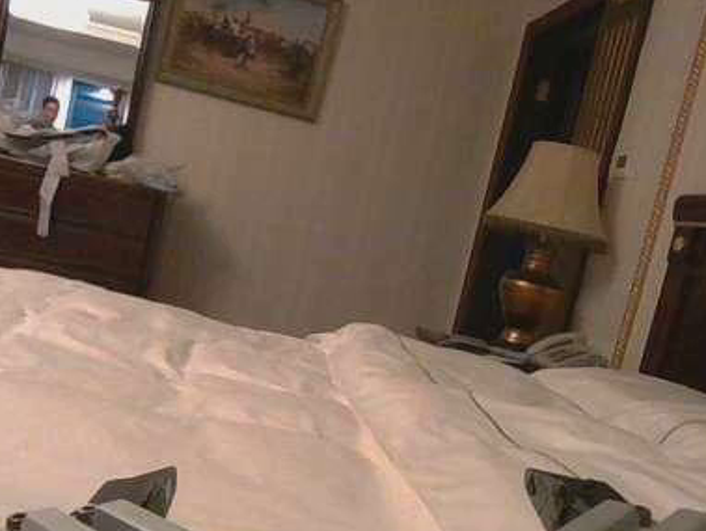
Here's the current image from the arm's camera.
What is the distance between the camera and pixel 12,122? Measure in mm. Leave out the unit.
3212
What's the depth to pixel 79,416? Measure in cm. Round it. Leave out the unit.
78
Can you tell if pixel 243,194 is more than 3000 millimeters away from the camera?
yep
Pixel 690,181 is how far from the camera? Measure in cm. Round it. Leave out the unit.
227
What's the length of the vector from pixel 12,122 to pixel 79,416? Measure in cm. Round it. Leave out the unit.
284
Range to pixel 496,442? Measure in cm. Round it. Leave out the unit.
91
